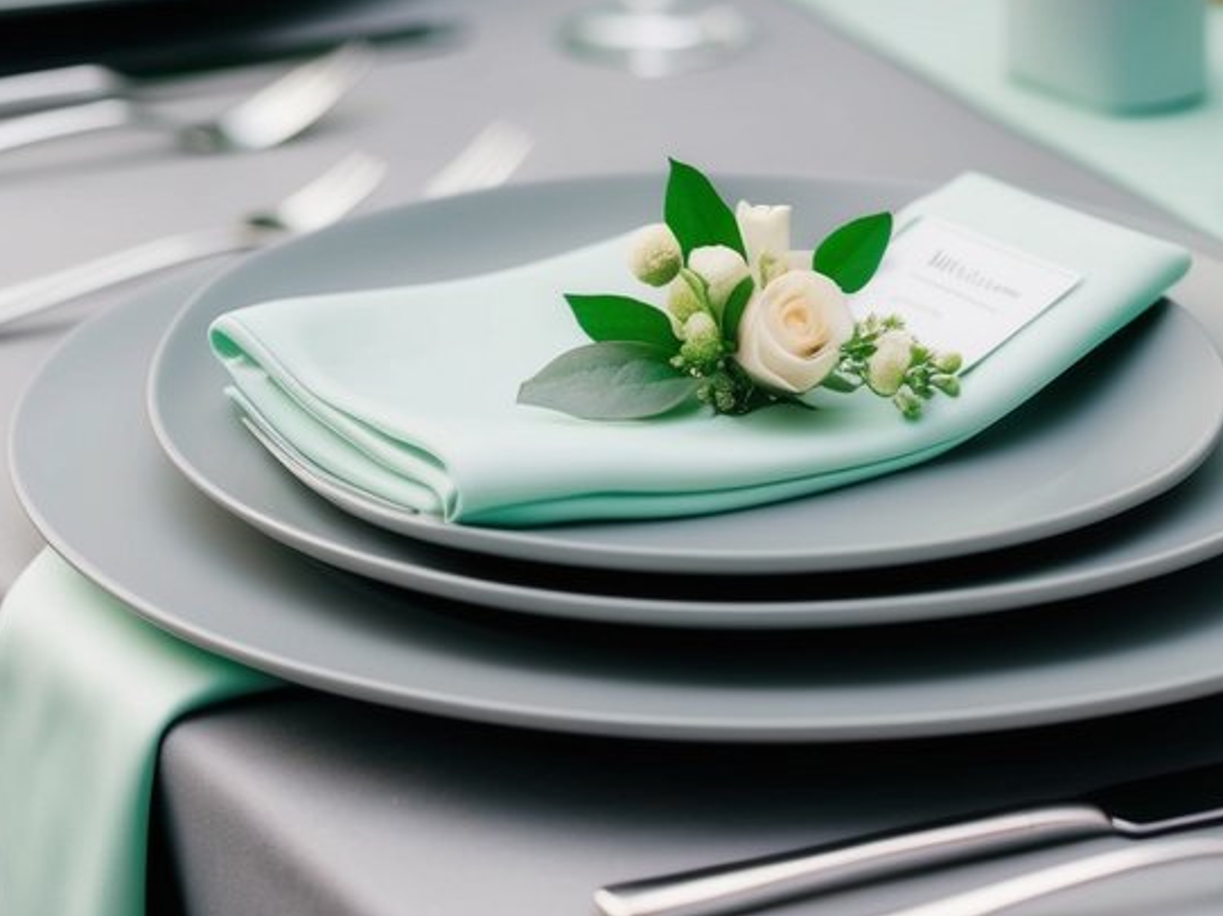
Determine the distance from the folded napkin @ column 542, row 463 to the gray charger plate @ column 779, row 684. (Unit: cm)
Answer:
Looks like 6.8 centimeters.
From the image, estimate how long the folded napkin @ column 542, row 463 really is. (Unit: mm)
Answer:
About 200 millimeters.
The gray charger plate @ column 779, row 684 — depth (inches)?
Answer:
Roughly 43.1 inches.
